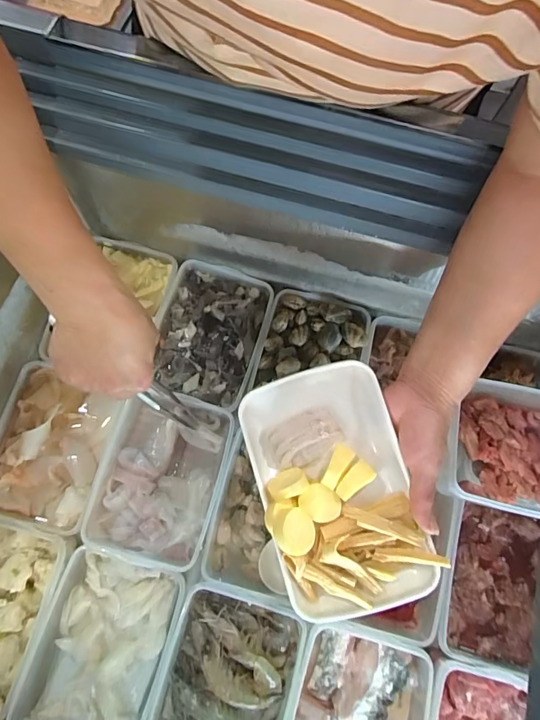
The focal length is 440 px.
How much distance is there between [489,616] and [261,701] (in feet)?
0.859

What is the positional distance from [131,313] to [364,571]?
28.9cm

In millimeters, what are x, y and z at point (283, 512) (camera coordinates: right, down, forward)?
(12, 132, 383)

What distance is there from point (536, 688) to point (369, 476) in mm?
169

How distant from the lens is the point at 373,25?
0.663 feet

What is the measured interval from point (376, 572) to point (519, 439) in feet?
0.760

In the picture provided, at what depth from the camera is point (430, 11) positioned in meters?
0.190

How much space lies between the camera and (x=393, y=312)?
555mm

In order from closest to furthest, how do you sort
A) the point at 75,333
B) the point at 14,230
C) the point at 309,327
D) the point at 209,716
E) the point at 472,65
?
the point at 472,65
the point at 14,230
the point at 75,333
the point at 209,716
the point at 309,327

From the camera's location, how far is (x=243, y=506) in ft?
1.723

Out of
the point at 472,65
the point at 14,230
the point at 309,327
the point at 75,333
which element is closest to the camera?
the point at 472,65

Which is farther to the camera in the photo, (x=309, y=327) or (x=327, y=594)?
(x=309, y=327)

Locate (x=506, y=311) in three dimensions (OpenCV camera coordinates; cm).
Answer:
(18.4, -3.8, 34.5)

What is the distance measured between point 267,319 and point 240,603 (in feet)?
1.059

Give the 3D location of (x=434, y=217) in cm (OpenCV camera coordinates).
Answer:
(14.8, -12.9, 40.1)

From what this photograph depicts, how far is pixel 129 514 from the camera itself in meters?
0.505

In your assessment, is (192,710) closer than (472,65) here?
No

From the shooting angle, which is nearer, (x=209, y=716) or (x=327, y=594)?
(x=327, y=594)

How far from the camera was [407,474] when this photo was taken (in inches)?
15.25

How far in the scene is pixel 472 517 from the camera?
52.2 cm

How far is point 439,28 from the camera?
0.648 ft

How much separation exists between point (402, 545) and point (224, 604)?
20.7 cm

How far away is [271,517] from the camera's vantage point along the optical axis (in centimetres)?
38.6
